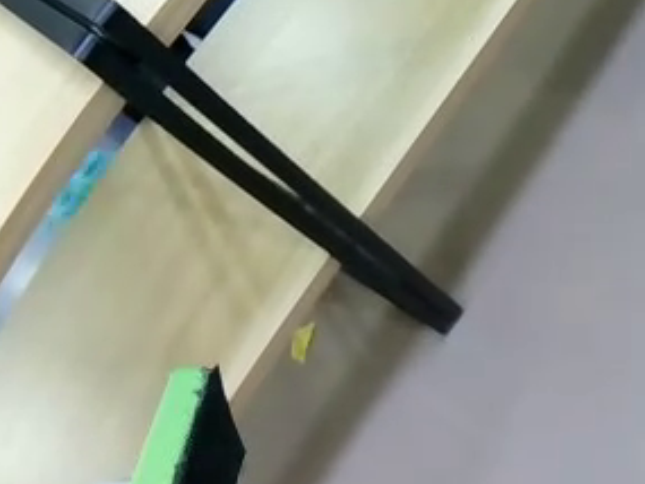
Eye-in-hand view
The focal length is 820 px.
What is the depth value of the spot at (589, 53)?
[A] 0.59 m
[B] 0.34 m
A
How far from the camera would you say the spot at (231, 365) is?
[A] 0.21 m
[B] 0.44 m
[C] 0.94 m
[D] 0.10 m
B
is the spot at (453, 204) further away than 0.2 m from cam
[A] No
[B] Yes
B
